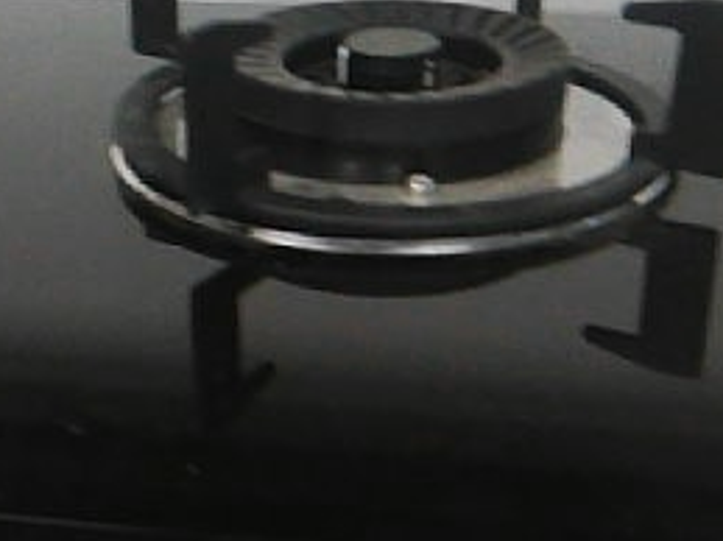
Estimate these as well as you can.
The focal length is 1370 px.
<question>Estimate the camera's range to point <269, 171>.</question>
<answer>Roughly 391 millimetres</answer>
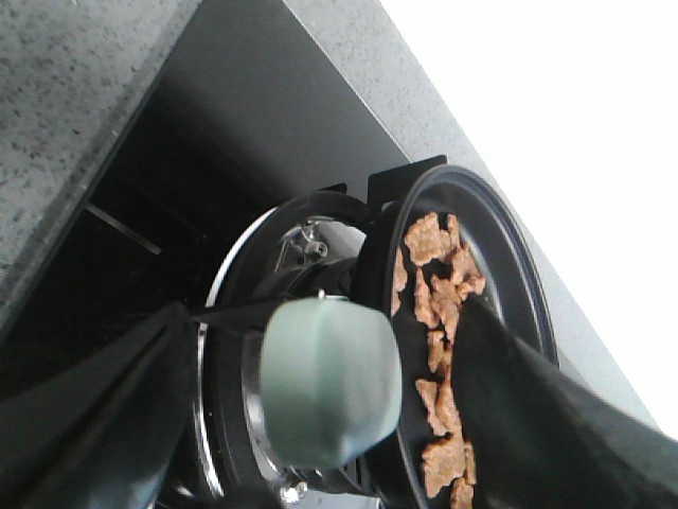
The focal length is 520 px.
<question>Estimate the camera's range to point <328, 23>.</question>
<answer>Roughly 329 millimetres</answer>
